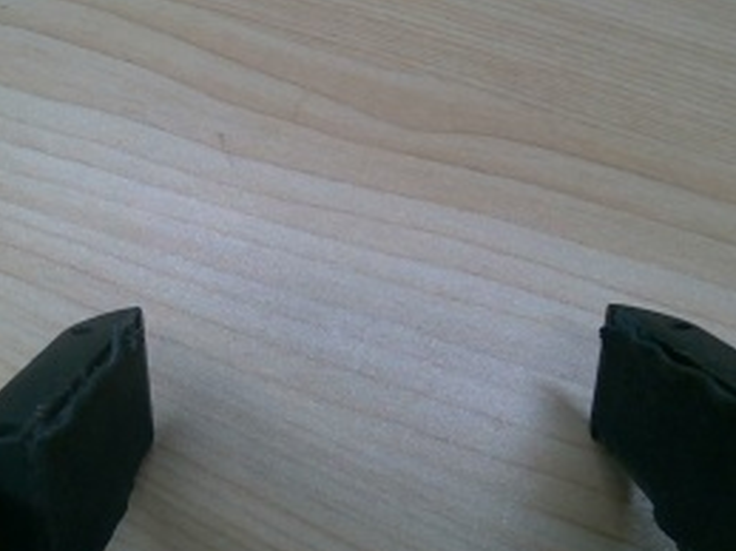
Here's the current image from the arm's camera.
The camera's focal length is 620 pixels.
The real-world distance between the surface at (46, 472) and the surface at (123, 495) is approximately 0.021m.
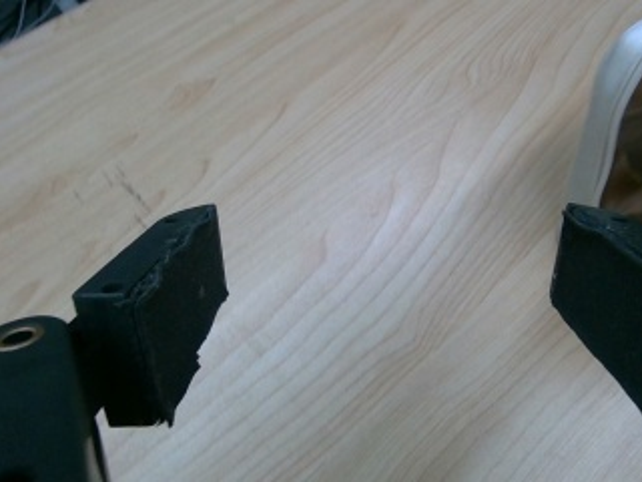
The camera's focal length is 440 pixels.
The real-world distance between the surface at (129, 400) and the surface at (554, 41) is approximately 0.331m.
